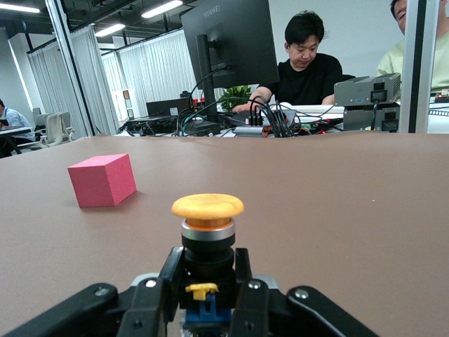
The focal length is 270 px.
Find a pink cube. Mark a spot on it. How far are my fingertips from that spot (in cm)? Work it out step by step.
Where the fingertips would meet: at (209, 274), depth ~ 16.4 cm
Pink cube: at (102, 180), depth ~ 35.8 cm
Forward = object depth - fingertip depth = 35.8 - 16.4 = 19.4 cm
Right of the fingertips ~ -15.4 cm
Down from the fingertips ~ -5.1 cm
Distance = sqrt(forward**2 + right**2 + down**2) = sqrt(19.4**2 + (-15.4)**2 + (-5.1)**2) = 25.3 cm
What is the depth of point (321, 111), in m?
1.00
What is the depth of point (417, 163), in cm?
37.6
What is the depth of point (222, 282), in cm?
13.2
